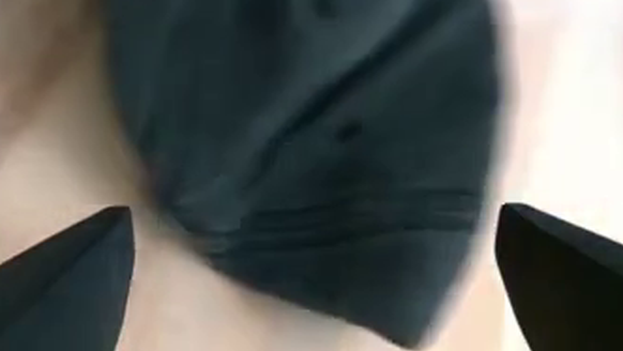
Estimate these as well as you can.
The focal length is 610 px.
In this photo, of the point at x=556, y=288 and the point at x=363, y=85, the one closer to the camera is the point at x=556, y=288.
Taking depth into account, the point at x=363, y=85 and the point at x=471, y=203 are 4.7 cm apart.
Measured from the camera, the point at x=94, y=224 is 9.4 cm away.
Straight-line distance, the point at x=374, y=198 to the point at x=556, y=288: 8.4 cm.
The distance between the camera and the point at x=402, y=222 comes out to 17.6 cm.
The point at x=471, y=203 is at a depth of 18.1 cm.
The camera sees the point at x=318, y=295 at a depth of 18.2 cm.
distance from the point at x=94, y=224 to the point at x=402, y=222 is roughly 10.1 cm
